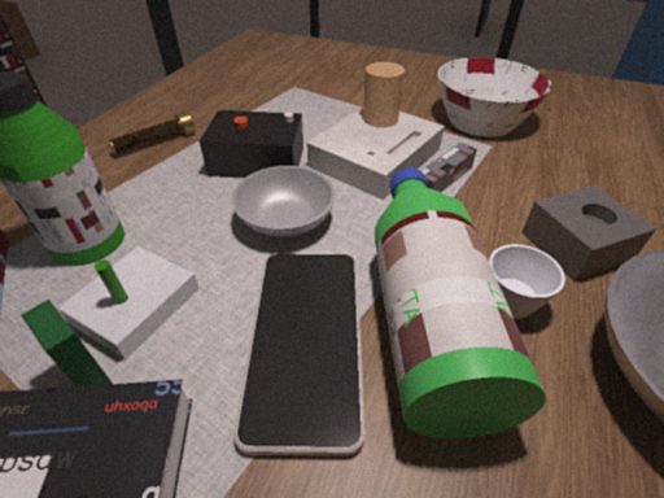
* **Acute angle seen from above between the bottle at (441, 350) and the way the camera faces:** 2 degrees
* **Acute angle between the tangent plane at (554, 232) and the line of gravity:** 0 degrees
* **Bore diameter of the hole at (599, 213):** 0.025 m
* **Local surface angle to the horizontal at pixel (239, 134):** 2 degrees
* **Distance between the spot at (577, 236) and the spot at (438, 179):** 0.120 m
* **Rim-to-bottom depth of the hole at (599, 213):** 0.012 m
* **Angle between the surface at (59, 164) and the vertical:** 0 degrees
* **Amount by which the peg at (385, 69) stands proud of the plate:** 0.051 m
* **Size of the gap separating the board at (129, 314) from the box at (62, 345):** 0.008 m
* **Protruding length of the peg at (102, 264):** 0.033 m
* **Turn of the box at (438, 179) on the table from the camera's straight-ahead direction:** 43 degrees
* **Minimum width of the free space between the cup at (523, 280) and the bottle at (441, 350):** 0.004 m
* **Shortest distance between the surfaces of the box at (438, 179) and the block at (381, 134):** 0.016 m
